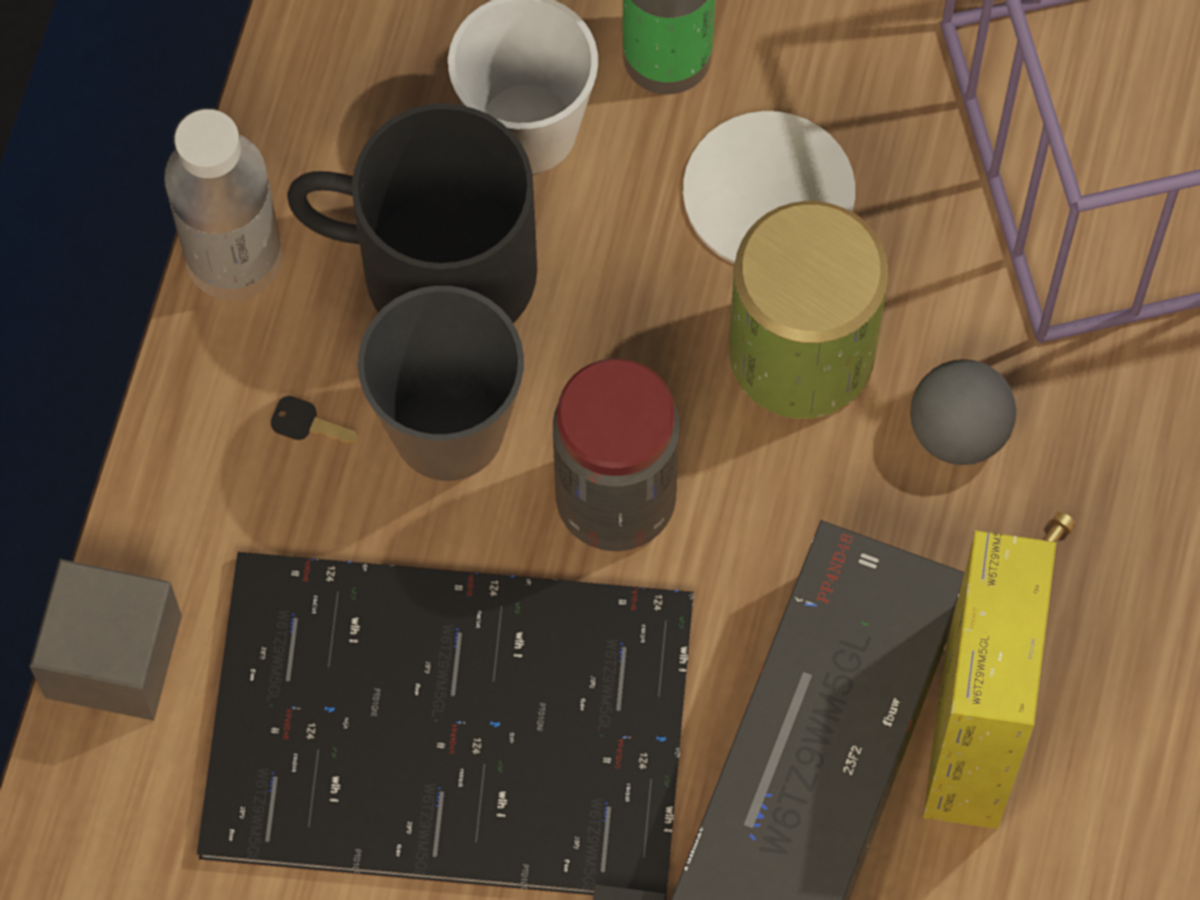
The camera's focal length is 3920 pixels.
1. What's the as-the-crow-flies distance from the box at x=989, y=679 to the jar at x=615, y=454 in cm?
22 cm.
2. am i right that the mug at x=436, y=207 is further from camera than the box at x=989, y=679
Yes.
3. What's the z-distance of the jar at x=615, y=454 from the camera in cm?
183 cm.
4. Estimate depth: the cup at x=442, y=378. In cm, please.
197 cm.
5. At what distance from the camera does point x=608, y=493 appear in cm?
186 cm.
